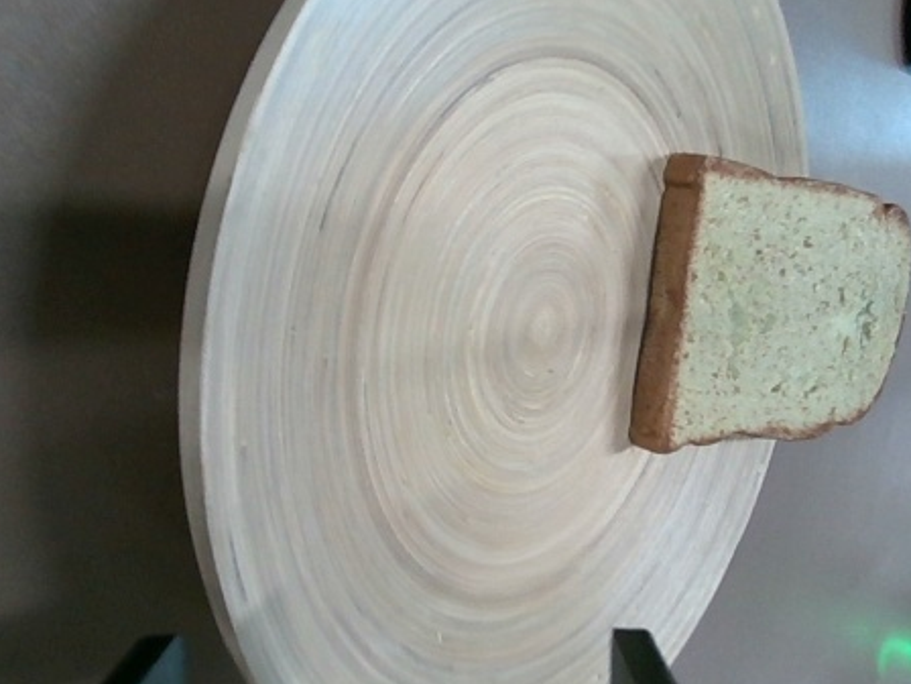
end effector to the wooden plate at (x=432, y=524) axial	8.1 centimetres.
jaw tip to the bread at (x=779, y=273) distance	23.2 centimetres.
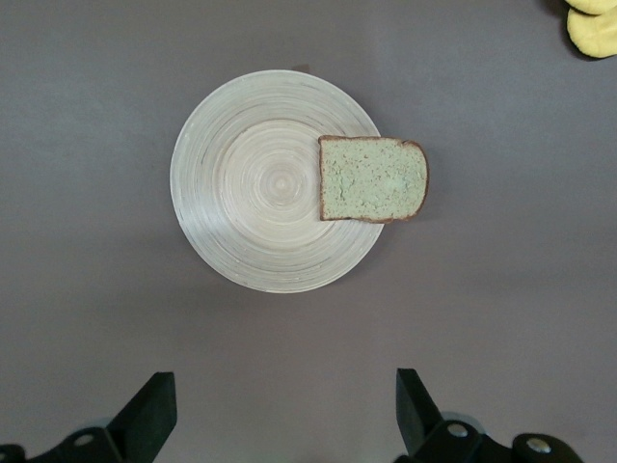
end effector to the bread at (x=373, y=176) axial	33.0 centimetres.
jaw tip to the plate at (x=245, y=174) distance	41.0 centimetres.
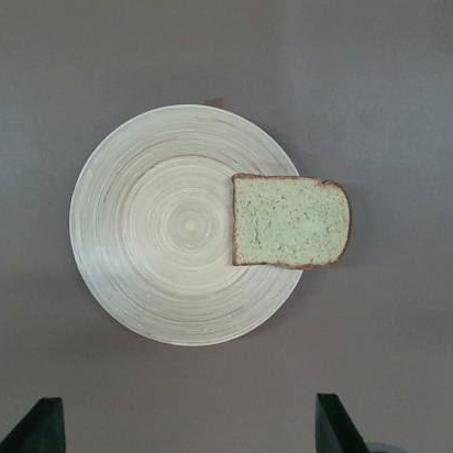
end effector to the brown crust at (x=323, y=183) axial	33.6 centimetres.
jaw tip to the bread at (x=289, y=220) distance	36.7 centimetres.
